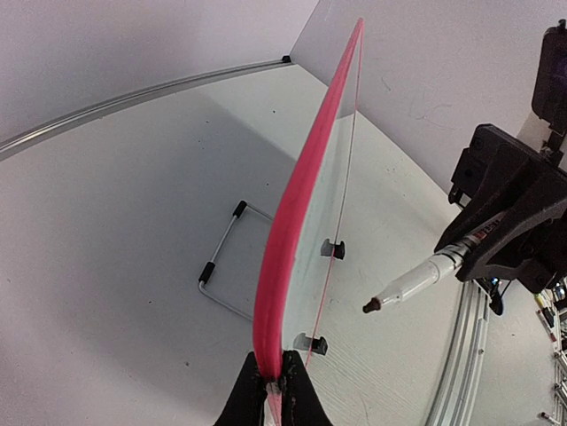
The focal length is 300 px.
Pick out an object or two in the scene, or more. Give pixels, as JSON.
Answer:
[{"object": "wire stand", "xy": [207, 272]}]

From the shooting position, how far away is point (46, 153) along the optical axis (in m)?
0.340

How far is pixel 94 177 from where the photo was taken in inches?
14.07

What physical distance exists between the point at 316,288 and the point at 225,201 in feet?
0.586

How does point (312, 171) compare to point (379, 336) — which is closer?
point (312, 171)

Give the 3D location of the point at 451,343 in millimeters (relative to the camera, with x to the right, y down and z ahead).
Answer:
(320, 248, 449)

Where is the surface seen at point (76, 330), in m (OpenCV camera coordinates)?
(-0.205, 0.126, 0.247)

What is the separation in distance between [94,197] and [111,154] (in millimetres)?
79

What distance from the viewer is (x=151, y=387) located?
0.249 meters

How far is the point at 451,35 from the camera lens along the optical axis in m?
0.601

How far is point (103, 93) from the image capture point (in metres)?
0.442

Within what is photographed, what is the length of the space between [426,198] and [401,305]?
1.154 ft

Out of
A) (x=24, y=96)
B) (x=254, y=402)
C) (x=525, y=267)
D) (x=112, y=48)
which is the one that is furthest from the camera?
(x=112, y=48)

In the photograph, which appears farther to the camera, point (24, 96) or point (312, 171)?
point (24, 96)

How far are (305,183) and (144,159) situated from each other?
0.402 m

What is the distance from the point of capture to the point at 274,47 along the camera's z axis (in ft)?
2.592

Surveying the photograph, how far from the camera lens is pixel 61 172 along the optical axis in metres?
0.337

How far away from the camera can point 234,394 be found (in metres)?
0.067
